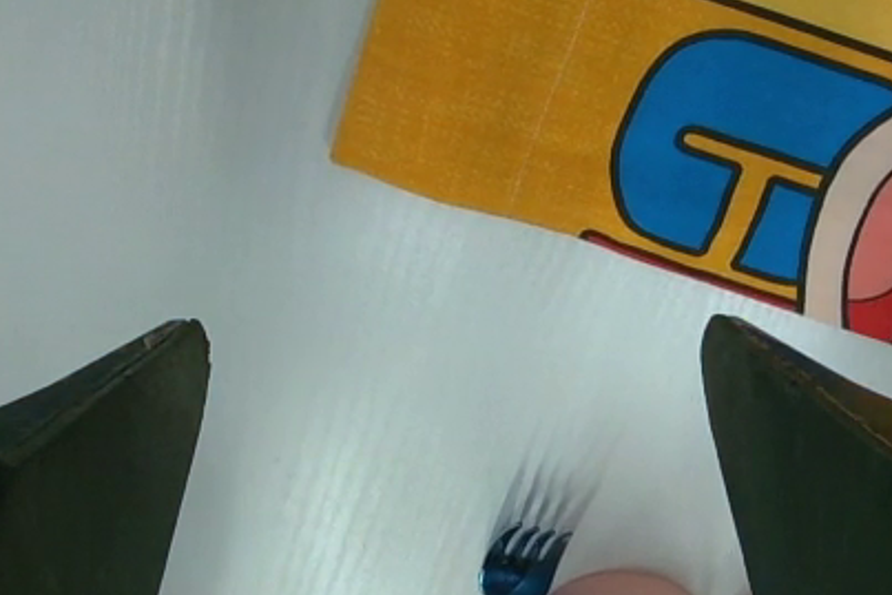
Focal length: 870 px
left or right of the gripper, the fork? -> right
